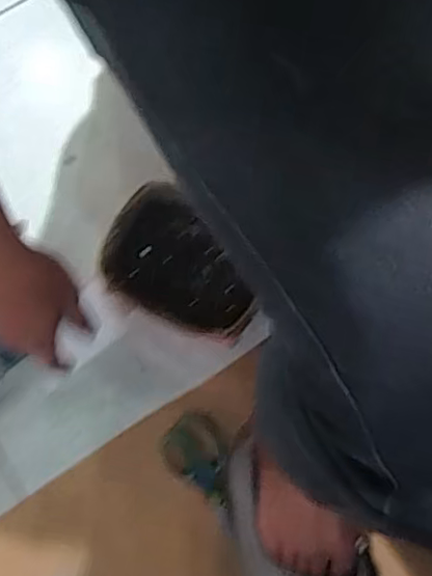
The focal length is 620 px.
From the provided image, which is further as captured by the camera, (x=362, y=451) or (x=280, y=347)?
(x=280, y=347)

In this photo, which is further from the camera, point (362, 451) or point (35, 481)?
point (35, 481)

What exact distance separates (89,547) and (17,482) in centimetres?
11.0

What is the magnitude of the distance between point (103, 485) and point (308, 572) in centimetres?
25.1

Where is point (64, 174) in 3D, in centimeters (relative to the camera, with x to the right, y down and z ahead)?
(-18.9, -14.2, 77.6)

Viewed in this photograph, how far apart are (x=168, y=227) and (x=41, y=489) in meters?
0.335

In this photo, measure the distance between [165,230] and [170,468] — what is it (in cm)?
27.8

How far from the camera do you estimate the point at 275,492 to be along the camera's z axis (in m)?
0.627

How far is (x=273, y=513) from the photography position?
620 mm

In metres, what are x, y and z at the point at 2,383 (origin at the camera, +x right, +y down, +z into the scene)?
(-0.246, 0.110, 0.711)

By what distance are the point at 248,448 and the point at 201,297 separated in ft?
0.591

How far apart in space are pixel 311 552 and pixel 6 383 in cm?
38.1

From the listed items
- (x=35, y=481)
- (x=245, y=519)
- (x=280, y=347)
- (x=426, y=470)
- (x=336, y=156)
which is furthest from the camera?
(x=35, y=481)

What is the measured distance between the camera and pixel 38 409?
0.718 m

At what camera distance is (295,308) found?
0.753 feet

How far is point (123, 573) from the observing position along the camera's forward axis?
26.91 inches

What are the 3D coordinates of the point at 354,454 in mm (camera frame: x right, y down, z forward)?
(52, 62, 231)

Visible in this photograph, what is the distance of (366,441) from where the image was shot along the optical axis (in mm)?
220

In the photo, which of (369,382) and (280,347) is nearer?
(369,382)

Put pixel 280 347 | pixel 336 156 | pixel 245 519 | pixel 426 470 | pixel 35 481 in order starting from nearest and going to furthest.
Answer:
1. pixel 426 470
2. pixel 336 156
3. pixel 280 347
4. pixel 245 519
5. pixel 35 481

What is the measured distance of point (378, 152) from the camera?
0.727 feet

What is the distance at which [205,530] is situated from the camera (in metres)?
0.691

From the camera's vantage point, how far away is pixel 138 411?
2.382 ft
